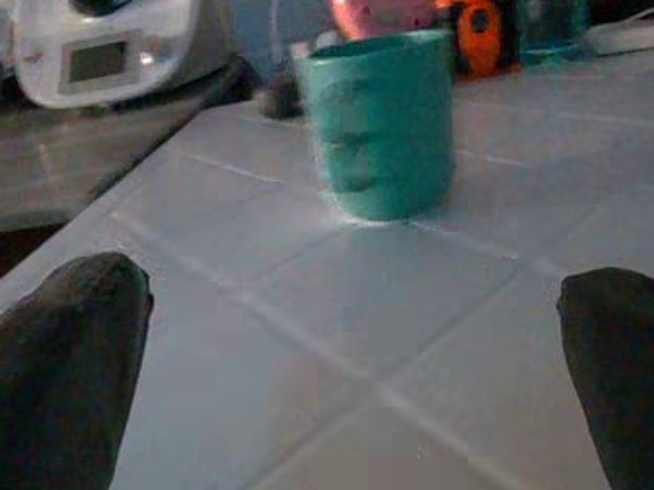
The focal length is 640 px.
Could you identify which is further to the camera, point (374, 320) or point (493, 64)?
point (493, 64)

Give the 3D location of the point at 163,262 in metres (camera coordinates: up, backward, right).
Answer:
(-0.010, -0.374, -0.097)

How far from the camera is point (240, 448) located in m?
0.209

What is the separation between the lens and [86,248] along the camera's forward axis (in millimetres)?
417

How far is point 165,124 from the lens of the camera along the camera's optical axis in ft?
2.460

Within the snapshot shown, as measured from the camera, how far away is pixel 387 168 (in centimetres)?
33.8

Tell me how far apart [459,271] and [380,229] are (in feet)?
0.237

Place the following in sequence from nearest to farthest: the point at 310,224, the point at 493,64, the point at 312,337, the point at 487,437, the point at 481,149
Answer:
the point at 487,437 < the point at 312,337 < the point at 310,224 < the point at 481,149 < the point at 493,64

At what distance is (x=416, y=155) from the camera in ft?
1.101

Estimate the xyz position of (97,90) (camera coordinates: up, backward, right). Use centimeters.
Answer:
(21.3, -88.0, -31.6)

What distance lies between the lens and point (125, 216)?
1.539 feet

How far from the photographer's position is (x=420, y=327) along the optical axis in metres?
0.259

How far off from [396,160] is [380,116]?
0.026 m

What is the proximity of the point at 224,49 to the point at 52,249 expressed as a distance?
0.685m

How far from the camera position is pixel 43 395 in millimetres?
65

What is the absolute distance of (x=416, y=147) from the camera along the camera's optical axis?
1.094 feet

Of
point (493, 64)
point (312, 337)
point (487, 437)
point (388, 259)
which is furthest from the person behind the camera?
point (493, 64)

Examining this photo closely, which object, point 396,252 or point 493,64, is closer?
point 396,252

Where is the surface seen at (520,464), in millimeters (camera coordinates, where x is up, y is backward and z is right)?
(-64, -182, 56)

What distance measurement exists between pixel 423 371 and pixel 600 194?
18.0cm

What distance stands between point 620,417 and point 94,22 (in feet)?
3.170

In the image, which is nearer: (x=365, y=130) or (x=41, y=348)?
(x=41, y=348)

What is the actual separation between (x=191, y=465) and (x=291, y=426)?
3.5 centimetres
